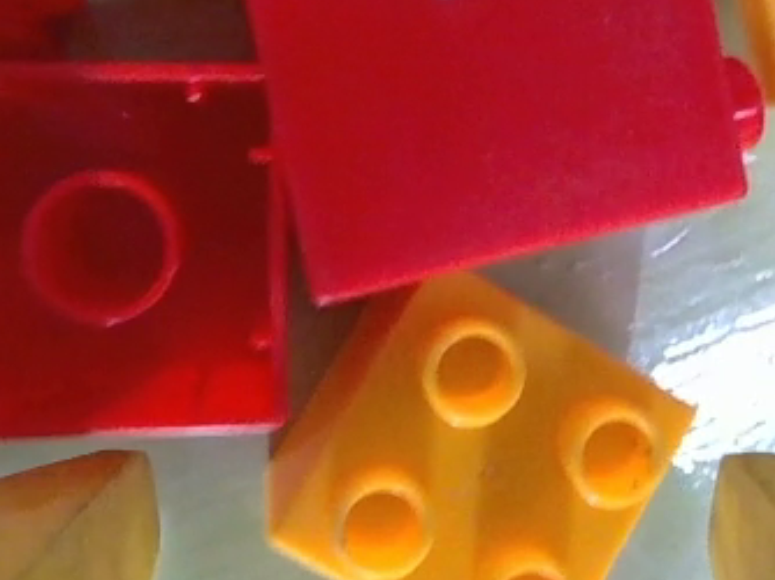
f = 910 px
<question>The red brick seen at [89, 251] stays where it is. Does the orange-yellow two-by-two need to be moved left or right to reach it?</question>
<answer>Left</answer>
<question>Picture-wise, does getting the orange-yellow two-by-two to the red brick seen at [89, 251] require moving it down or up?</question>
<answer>Up</answer>
